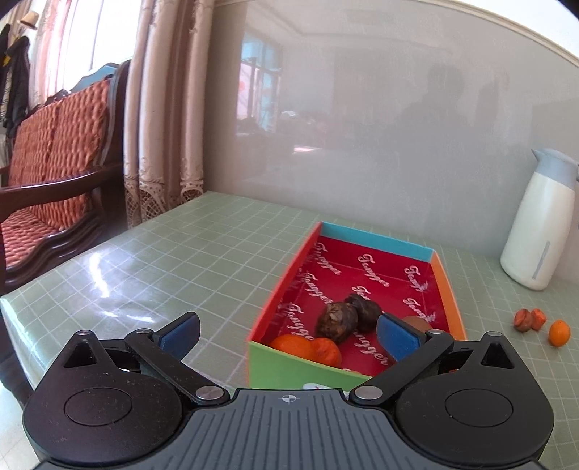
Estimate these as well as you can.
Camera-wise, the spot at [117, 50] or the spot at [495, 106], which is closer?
The spot at [495, 106].
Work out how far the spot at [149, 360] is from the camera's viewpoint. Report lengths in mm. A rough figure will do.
Approx. 72 mm.
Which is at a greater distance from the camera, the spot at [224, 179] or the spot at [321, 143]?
The spot at [224, 179].
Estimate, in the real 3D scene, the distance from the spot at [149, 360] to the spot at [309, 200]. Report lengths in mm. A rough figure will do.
Approx. 573 mm.
